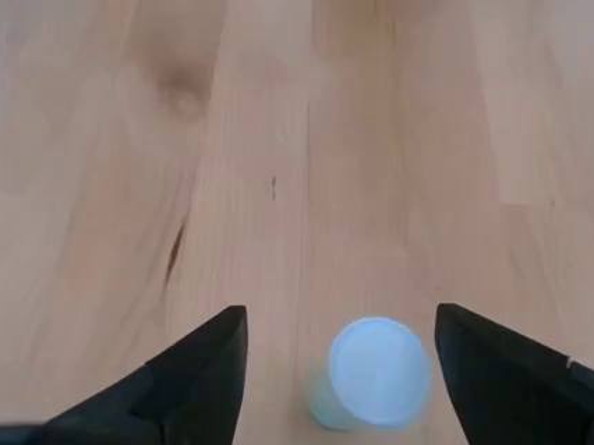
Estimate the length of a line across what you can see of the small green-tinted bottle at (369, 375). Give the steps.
Physical span ≈ 2.7 cm
Edge pixels: (369, 317), (369, 427)
Span in pixels = 427 − 317 = 110 px
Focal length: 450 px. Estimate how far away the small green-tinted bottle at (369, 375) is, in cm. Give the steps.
Distance from the camera = focal length × physical span ÷ span in pixels = 450 × 2.7 ÷ 110 = 11.0 cm
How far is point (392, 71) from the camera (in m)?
0.243
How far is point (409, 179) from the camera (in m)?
0.215
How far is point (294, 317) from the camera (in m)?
0.180
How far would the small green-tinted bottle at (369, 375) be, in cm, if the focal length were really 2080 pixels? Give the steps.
Distance from the camera = focal length × physical span ÷ span in pixels = 2080 × 2.7 ÷ 110 = 51.1 cm
